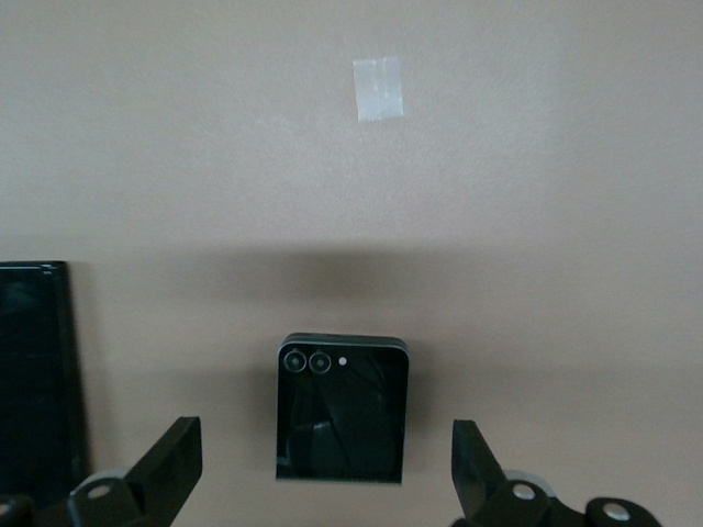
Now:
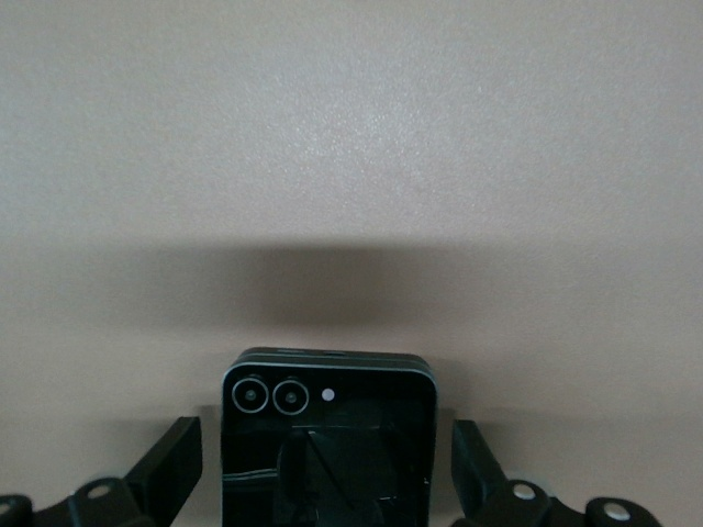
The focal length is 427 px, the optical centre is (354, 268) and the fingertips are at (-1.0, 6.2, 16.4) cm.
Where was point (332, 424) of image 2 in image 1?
[344, 378]
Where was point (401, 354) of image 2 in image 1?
[389, 336]
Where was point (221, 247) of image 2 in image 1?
[271, 254]
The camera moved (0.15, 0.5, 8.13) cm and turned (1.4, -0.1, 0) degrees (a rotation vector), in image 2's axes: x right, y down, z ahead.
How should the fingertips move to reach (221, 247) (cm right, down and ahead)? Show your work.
In image 1: (271, 254)
Lens distortion: small
Without the rotation = (271, 254) rotated by (-1.4, 0.1, 0) degrees = (272, 264)
Disparity in x = 272 - 221 = 51 px
Pixels from centre = 272 - 354 = -82 px
Depth = (focal length * move right - pixels from centre * move ahead) / disparity = (427 * 0.15 - (-82) * 8.13) / 51 = (64.05 - (-666.66)) / 51 = 730.71 / 51 = 14.3 cm
Right of the camera = (x - centre x) * depth / focal length = (221 - 354) * 14.3 / 427 = -4.5 cm
Down from the camera = (y - centre y) * depth / focal length = (247 - 268) * 14.3 / 427 = -0.7 cm
From the fingertips = (right, down, depth) - fingertips = (-4.5, -0.7, 14.3) - (-1.0, 6.2, 16.4) = (-3.5, -6.9, -2.1) cm
Is that point where the fingertips would close? no
